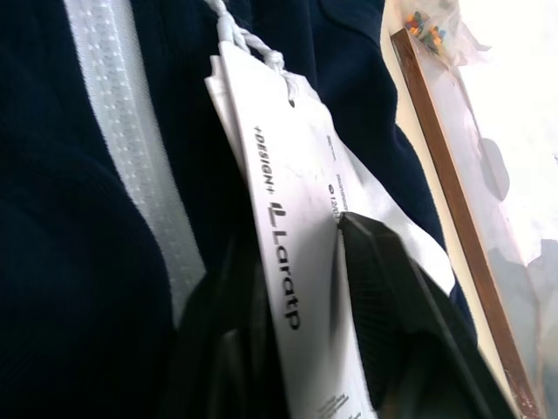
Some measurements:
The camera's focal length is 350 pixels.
What's the distance between the spot at (289,182) and the spot at (226,55) (cm)? -> around 3.2 cm
What's farther from the viewpoint: the spot at (400,280) or the spot at (351,227)? -> the spot at (351,227)
How far away from the viewer does the spot at (188,257) sit (cm)? -> around 8.1 cm
